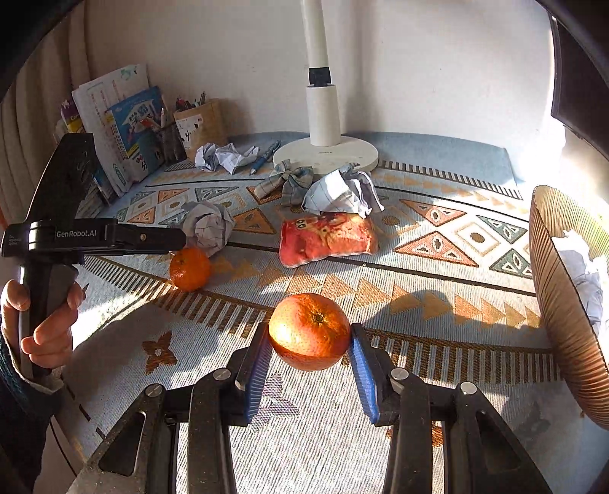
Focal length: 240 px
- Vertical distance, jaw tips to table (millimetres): 27
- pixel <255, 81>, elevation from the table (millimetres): 133
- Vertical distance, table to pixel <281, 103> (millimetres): 80
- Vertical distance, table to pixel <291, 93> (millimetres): 98
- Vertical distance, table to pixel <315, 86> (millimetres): 116
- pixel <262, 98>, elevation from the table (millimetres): 95
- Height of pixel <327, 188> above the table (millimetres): 47
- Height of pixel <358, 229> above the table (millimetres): 21
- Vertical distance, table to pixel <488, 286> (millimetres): 0
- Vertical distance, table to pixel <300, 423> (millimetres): 0
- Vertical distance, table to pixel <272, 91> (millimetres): 107
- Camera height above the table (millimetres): 149
